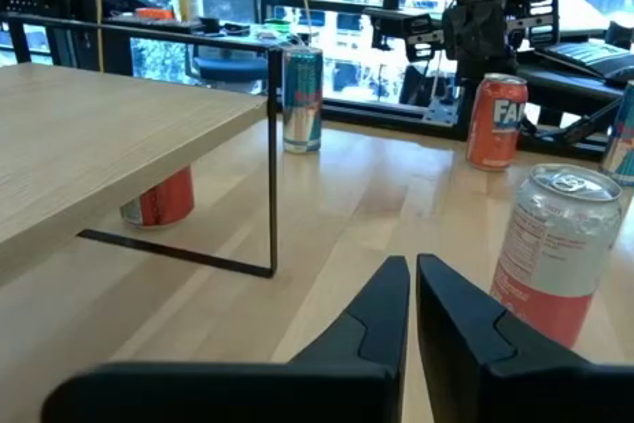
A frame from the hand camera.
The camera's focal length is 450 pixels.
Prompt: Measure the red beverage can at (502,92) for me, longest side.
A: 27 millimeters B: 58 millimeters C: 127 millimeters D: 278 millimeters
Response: C

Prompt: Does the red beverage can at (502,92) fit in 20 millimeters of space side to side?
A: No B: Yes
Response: A

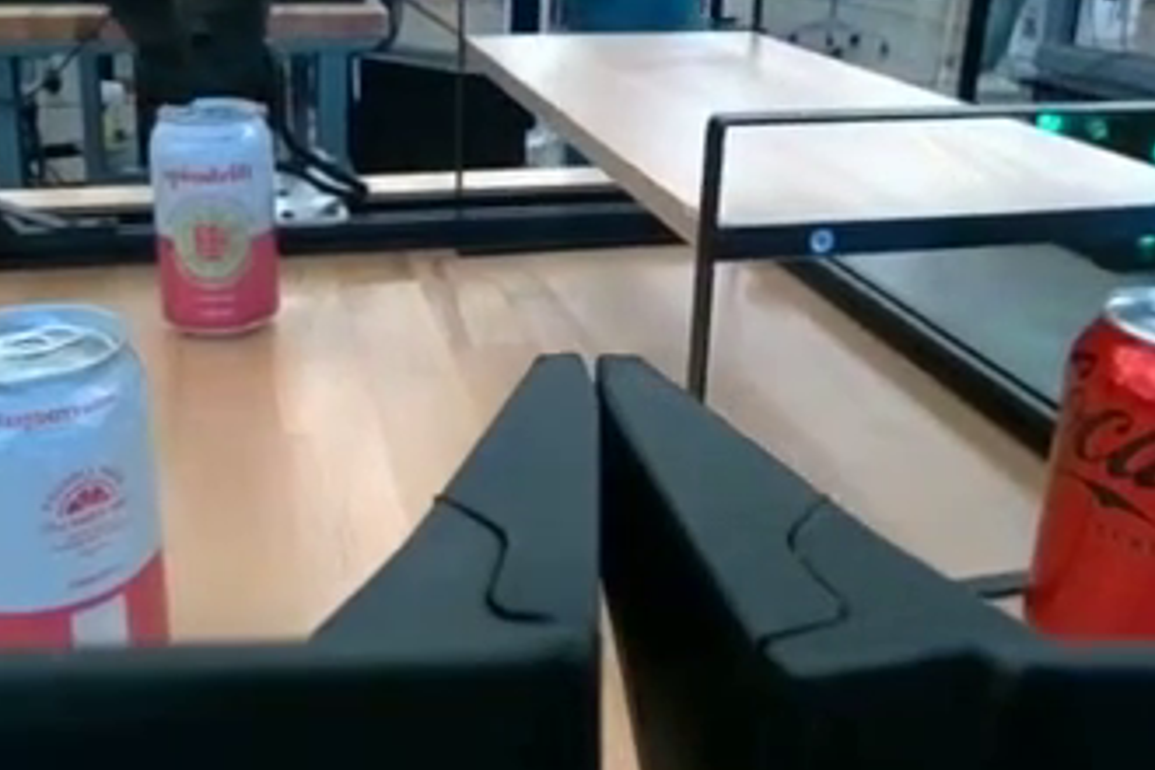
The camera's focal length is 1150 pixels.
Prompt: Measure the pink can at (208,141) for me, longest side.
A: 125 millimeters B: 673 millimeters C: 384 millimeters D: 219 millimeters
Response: A

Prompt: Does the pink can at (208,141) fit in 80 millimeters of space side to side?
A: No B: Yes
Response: B

